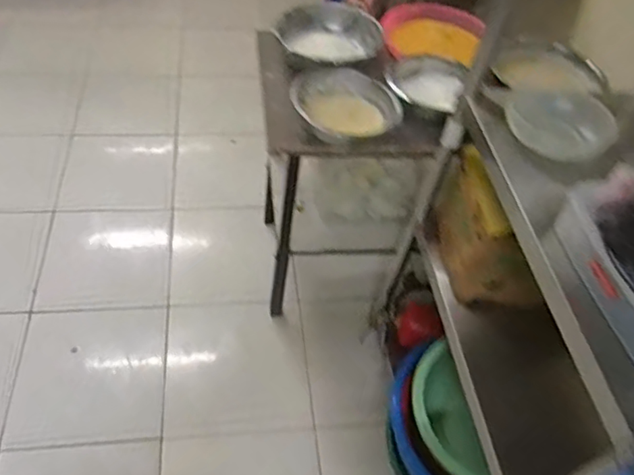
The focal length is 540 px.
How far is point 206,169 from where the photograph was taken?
2.061 metres

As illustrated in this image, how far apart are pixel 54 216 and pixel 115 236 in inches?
9.37

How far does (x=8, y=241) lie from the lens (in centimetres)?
168.3

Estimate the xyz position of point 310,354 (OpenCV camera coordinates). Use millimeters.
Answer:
(-19, 341, 1561)

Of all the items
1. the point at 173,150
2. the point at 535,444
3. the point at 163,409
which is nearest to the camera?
the point at 535,444

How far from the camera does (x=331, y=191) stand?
4.805 feet

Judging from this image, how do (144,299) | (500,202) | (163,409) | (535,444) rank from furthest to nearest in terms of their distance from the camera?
1. (144,299)
2. (163,409)
3. (535,444)
4. (500,202)

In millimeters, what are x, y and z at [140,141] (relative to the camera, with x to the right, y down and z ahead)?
(-691, -376, 2059)

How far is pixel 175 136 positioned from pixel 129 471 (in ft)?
4.087

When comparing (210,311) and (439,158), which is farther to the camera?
(210,311)

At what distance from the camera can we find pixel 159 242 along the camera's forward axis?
1738 millimetres

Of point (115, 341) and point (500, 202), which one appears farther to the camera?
point (115, 341)

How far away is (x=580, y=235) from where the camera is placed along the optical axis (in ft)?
2.512

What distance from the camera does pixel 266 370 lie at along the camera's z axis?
1528mm

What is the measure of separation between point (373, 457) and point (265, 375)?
1.211 ft

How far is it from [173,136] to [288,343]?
3.255ft

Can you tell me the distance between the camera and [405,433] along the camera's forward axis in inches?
47.96

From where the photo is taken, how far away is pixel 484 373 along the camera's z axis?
1.165 m

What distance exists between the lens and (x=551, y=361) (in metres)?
1.104

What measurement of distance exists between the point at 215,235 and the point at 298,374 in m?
0.576

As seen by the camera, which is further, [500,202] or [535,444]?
[535,444]

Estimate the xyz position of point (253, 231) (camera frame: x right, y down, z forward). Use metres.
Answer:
(-0.218, -0.022, 1.825)

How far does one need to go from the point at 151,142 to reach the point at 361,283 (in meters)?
1.047
